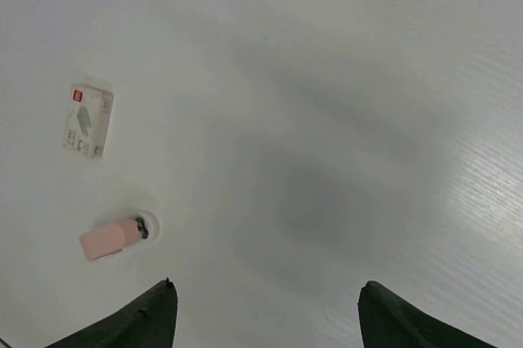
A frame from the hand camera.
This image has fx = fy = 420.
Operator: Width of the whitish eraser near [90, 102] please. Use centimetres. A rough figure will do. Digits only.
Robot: 3
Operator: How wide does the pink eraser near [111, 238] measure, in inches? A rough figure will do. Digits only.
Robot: 1
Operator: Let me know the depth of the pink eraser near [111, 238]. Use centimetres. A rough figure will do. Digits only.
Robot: 33
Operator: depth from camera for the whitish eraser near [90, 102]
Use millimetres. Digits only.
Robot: 339
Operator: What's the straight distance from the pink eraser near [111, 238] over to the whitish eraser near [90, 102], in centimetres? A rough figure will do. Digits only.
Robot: 11
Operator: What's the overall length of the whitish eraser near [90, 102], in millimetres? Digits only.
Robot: 54
